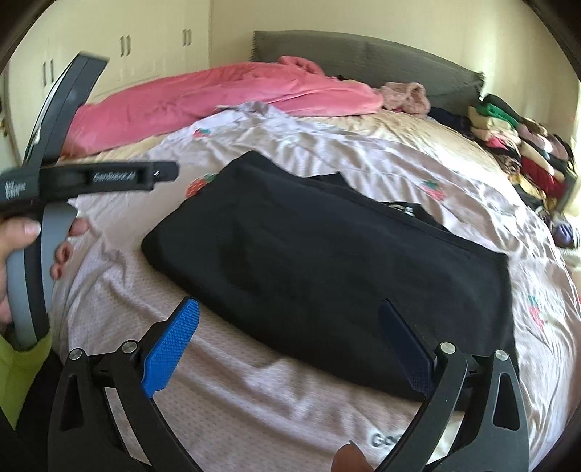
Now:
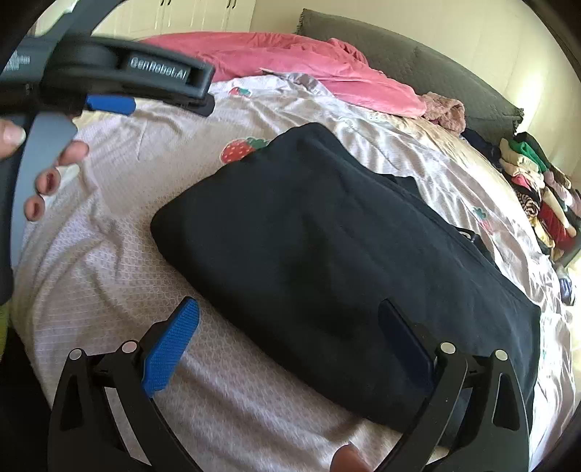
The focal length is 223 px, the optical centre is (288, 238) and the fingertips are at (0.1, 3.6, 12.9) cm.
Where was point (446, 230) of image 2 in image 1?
[372, 207]
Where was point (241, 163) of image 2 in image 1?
[195, 197]
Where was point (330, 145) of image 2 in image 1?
[262, 165]
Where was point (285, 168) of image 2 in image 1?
[224, 194]
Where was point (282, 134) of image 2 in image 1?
[225, 167]
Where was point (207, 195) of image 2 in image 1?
[173, 223]
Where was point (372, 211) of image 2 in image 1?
[289, 209]
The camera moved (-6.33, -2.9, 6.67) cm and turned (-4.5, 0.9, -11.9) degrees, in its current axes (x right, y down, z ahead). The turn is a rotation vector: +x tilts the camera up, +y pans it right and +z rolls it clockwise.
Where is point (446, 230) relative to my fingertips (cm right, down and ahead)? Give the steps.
In image 1: (372, 207)
Lens distortion: too large to triangulate
Depth by eye ≈ 20.3 cm
Right of the camera ≈ 17.6 cm
Down from the camera ≈ -0.9 cm
Offset = (right, down, depth) - fingertips = (17.6, -0.9, 20.3) - (0.1, 3.6, 12.9) = (17.5, -4.5, 7.4) cm
Between the fingers? no
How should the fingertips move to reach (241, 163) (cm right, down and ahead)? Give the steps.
In image 1: (195, 197)
Lens distortion: too large to triangulate
Depth by eye ≈ 17.4 cm
Right of the camera ≈ -3.9 cm
Down from the camera ≈ -6.1 cm
Offset = (right, down, depth) - fingertips = (-3.9, -6.1, 17.4) - (0.1, 3.6, 12.9) = (-4.0, -9.7, 4.5) cm
Between the fingers? no
